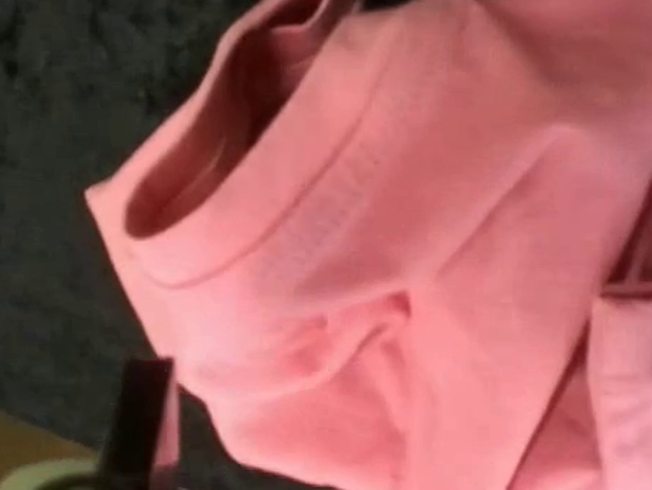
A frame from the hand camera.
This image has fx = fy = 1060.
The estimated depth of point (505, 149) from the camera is 0.193 m.
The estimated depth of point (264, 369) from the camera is 0.226 m.
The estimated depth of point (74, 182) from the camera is 0.292 m.
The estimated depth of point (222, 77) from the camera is 0.213 m.
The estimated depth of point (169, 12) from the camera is 0.256 m.
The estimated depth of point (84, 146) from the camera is 0.285 m.
